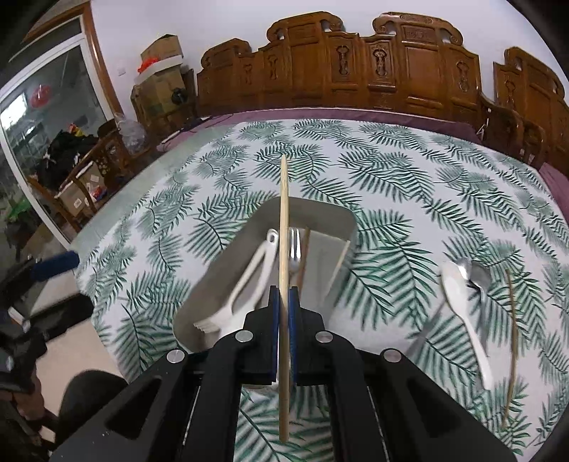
Prompt: What depth does the camera see the surface at (240,155) at?
A: 96 centimeters
B: 17 centimeters
C: 30 centimeters
D: 54 centimeters
Response: D

Prompt: How far off is the surface at (341,226) from whoever took this picture?
A: 12 centimeters
B: 26 centimeters
C: 57 centimeters
Response: B

Prompt: depth of the surface at (266,158)
A: 118 centimeters
B: 49 centimeters
C: 182 centimeters
D: 76 centimeters
Response: B

Prompt: How far apart are the surface at (373,267) and the surface at (266,158) in real space, point to point?
A: 19 centimeters
B: 10 centimeters
C: 37 centimeters
Response: C

